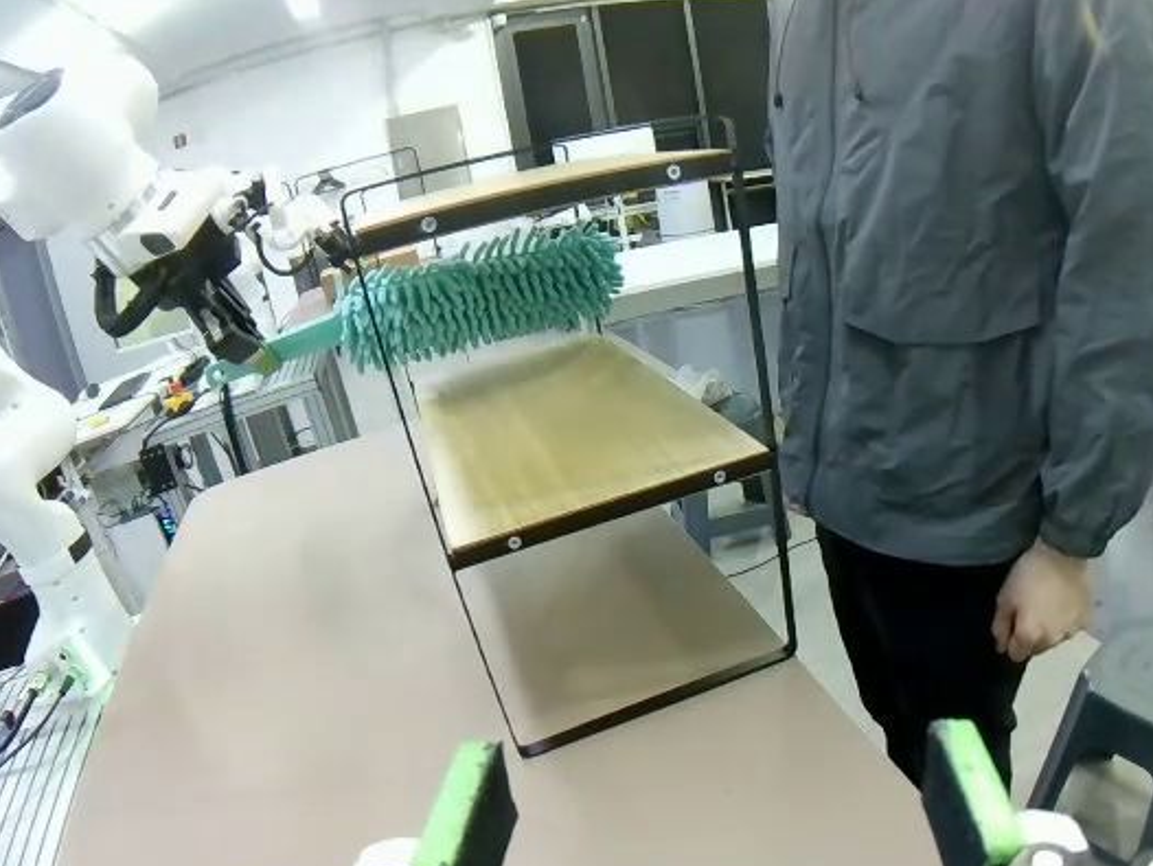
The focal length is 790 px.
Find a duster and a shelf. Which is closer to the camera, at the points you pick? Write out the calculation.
Duster: pixel (476, 297), depth ≈ 73.0 cm
Shelf: pixel (577, 428), depth ≈ 56.6 cm
Comparison: 56.6 < 73.0
Closer: shelf
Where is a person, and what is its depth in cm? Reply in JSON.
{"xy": [969, 308], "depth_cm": 55.2}
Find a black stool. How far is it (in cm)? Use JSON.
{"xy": [1145, 680], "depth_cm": 99.4}
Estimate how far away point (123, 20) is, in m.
2.924
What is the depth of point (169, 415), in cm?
208.1
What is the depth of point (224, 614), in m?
0.727
